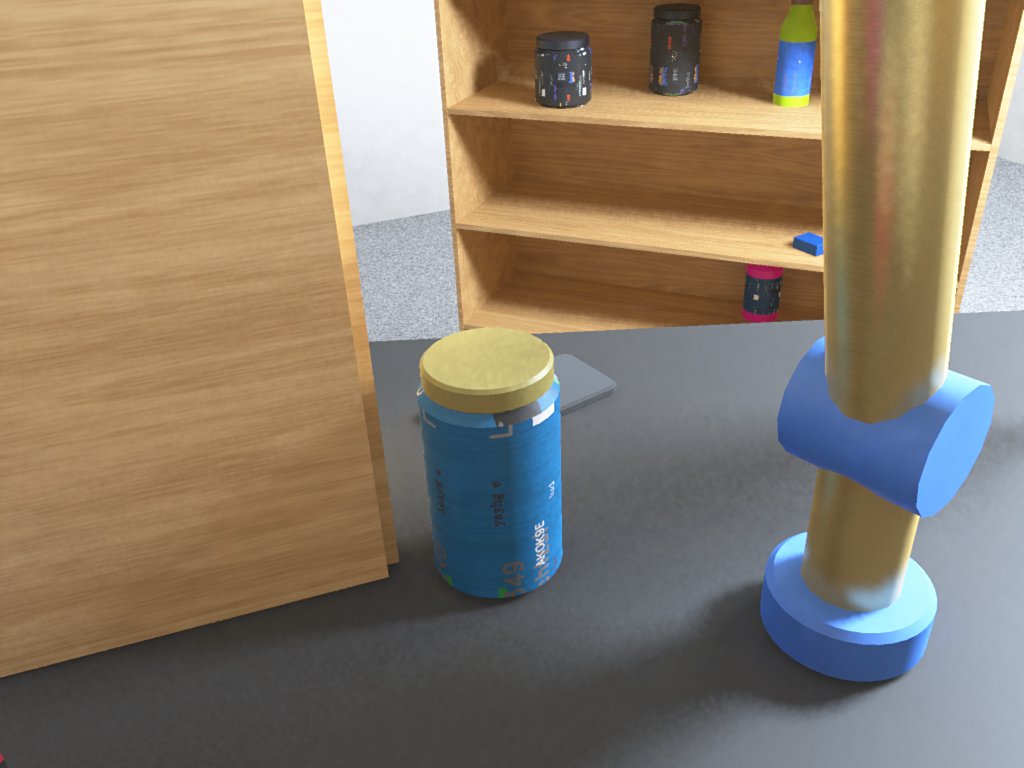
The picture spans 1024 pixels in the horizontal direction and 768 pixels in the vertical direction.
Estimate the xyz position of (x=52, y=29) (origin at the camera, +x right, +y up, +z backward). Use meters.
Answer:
(-0.182, 0.141, -0.353)

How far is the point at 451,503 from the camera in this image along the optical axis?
1.621ft

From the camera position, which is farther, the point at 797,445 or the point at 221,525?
the point at 221,525

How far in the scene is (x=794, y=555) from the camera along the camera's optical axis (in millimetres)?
500

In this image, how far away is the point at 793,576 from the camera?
48.6 cm

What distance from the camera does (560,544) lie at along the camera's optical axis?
21.18 inches

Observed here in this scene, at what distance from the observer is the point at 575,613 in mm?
516

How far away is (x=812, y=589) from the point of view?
1.556ft

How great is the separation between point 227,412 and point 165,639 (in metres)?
0.15

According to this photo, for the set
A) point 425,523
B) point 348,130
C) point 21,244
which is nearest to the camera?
point 21,244

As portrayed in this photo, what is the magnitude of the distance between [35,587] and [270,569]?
4.74 inches

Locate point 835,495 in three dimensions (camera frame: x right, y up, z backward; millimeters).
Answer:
(159, -55, -438)

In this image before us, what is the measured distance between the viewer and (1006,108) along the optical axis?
107.9cm

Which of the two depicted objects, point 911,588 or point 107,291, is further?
point 911,588

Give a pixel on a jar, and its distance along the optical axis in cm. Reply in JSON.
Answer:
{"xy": [492, 460], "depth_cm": 47.0}

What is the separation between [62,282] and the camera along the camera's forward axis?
40.0cm

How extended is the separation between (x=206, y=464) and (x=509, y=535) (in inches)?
6.60

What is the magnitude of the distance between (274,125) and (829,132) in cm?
23.5
